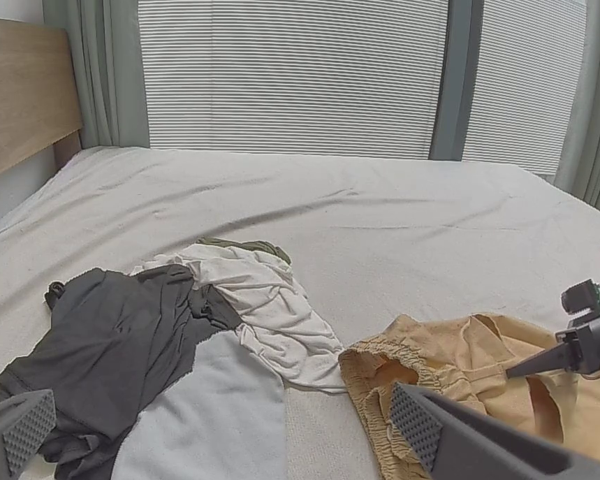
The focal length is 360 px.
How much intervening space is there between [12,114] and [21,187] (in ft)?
0.84

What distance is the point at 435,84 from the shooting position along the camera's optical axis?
160.3 cm

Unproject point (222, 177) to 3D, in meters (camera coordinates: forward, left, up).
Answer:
(1.059, 0.229, 0.189)

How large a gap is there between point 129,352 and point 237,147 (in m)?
1.25

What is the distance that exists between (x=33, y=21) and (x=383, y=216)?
51.40 inches

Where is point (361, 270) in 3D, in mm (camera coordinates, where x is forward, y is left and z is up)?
(689, -115, -56)

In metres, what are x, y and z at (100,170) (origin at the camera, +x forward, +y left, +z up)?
(1.011, 0.624, 0.219)

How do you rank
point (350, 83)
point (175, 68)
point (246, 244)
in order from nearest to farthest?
point (246, 244) → point (175, 68) → point (350, 83)

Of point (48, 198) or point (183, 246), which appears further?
point (48, 198)

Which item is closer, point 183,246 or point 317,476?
point 317,476

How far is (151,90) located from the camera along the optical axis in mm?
1315

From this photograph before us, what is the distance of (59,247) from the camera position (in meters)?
0.59

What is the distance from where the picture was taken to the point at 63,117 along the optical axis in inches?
40.42

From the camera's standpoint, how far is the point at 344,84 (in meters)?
1.50

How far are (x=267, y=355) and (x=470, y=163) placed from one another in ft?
4.91

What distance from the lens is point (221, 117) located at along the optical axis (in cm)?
143.4

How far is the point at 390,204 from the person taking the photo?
1.00 meters

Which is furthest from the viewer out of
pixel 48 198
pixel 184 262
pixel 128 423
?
pixel 48 198

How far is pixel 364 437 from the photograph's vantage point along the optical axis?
0.38 metres

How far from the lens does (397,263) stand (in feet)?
2.38

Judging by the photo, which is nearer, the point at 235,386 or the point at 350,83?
the point at 235,386

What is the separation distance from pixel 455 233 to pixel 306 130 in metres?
0.88

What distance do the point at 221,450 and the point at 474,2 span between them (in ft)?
5.84
